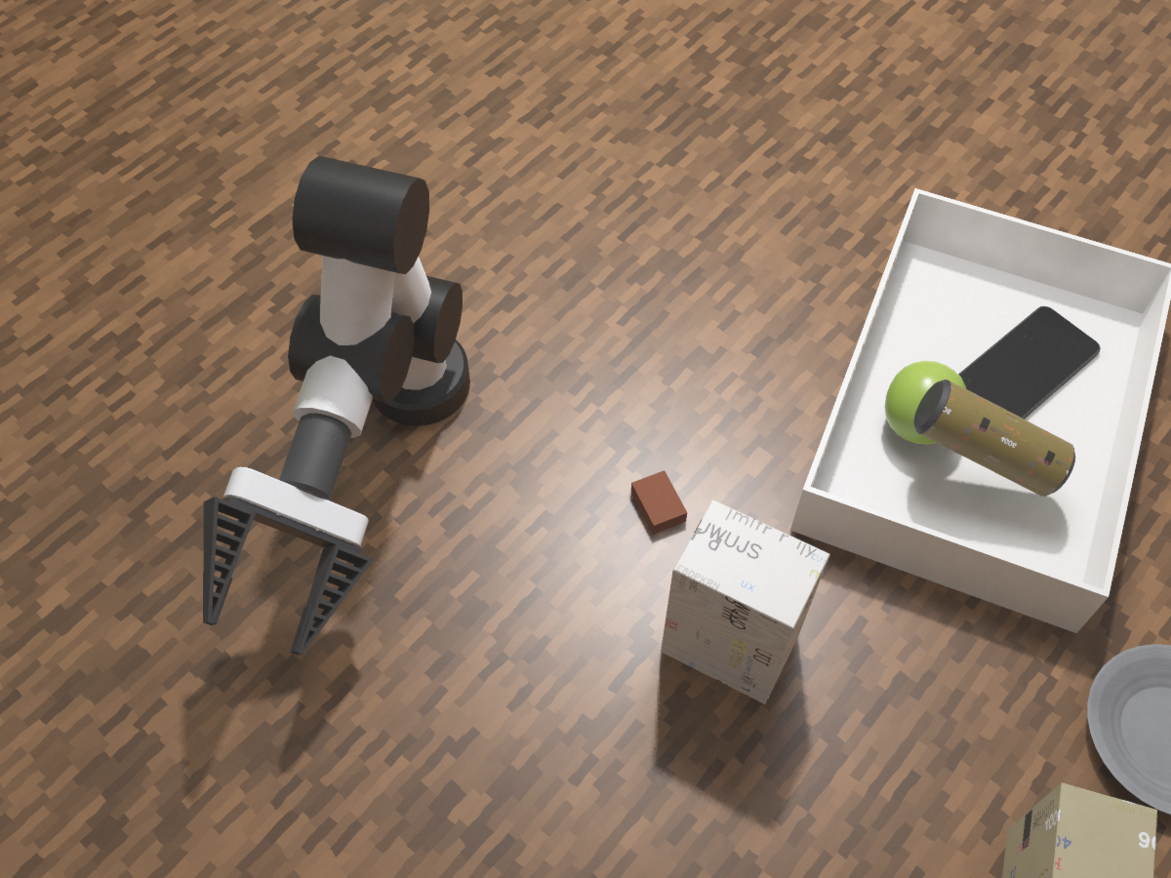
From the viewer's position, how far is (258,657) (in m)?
1.046

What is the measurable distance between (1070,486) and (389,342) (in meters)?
0.638

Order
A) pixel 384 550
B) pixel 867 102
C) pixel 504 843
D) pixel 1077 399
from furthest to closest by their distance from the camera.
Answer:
pixel 867 102, pixel 1077 399, pixel 384 550, pixel 504 843

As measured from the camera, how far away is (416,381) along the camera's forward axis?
1141 mm

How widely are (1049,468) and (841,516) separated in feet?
0.603

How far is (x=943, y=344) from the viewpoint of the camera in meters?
1.223

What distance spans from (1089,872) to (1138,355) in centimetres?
55.7

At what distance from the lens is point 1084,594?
1009mm

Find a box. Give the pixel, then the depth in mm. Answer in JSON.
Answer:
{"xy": [740, 600], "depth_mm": 902}

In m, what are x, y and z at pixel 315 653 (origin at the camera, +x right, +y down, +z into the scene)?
(-0.231, 0.184, 1.049)

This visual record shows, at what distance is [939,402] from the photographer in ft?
3.444

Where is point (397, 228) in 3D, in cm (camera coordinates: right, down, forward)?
(-13.8, -15.5, 90.0)

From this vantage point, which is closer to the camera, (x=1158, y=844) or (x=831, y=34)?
(x=1158, y=844)

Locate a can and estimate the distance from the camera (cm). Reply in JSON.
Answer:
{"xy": [994, 438], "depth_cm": 105.2}

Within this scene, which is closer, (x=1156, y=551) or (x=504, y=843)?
(x=504, y=843)

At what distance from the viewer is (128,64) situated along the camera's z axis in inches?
56.57

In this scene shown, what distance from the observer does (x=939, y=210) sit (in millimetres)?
1241

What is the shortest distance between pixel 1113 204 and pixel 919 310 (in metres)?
0.277

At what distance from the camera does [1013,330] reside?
4.011ft
